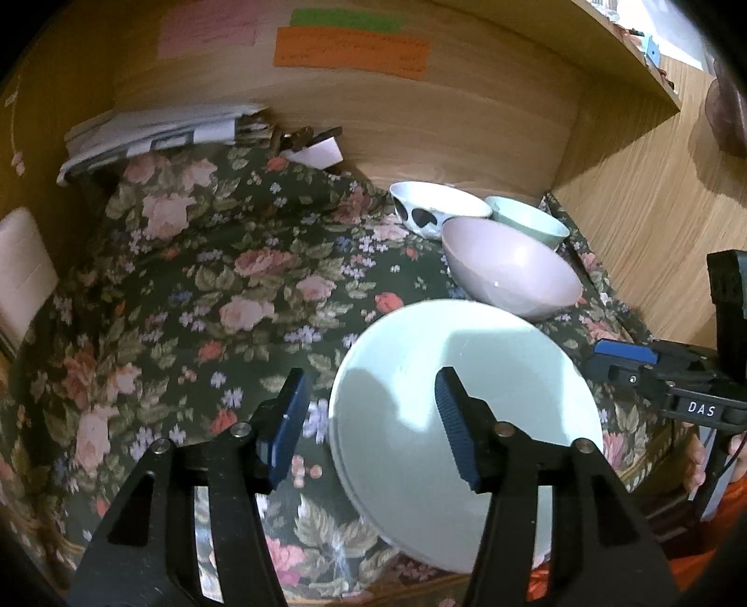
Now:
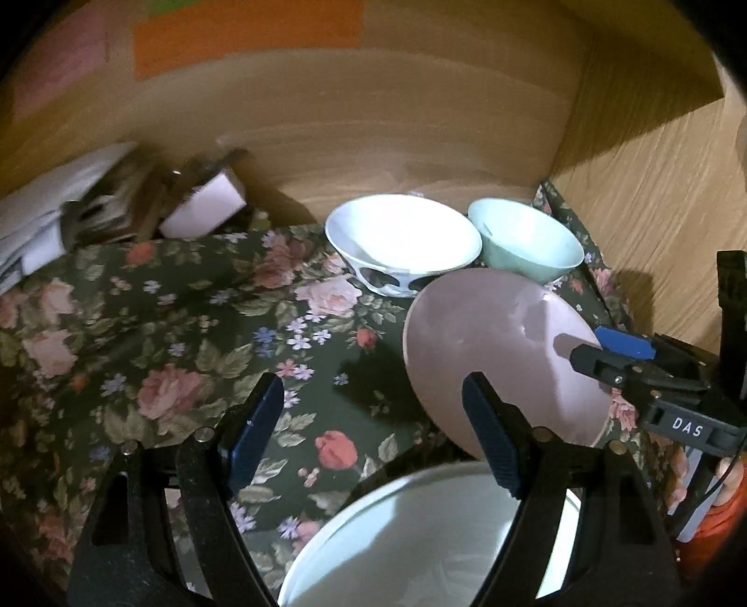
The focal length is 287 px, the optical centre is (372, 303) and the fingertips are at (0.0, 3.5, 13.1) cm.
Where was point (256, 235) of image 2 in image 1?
[347, 180]
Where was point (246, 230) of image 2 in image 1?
[341, 176]
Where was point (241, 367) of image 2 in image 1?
[324, 254]
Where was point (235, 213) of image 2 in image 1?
[334, 164]
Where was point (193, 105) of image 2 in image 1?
[311, 94]
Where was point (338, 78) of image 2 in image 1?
[406, 98]
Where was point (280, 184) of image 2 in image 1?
[357, 162]
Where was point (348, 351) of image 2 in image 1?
[400, 257]
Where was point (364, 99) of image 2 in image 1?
[421, 115]
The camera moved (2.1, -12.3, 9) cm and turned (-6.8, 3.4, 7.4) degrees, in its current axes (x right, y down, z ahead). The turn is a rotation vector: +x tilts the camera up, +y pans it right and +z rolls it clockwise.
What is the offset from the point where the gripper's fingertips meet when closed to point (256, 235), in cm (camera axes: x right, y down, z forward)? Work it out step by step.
Match in image 1: (347, 180)
Lens distortion: too large to triangulate
Depth by eye ≈ 20.6 cm
Right of the camera ≈ -9.0 cm
Down from the camera ≈ -5.4 cm
Offset = (right, down, depth) - fingertips = (-9.0, -5.4, 20.6) - (0.0, 3.5, 13.1) = (-9.0, -8.9, 7.5) cm
Would the fingertips close on that exact spot? no
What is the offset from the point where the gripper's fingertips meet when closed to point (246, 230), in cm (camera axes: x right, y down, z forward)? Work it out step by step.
Match in image 1: (341, 176)
Lens distortion: too large to triangulate
Depth by eye ≈ 21.7 cm
Right of the camera ≈ -10.4 cm
Down from the camera ≈ -6.1 cm
Offset = (right, down, depth) - fingertips = (-10.4, -6.1, 21.7) - (0.0, 3.5, 13.1) = (-10.4, -9.6, 8.6) cm
Would the fingertips close on that exact spot? no
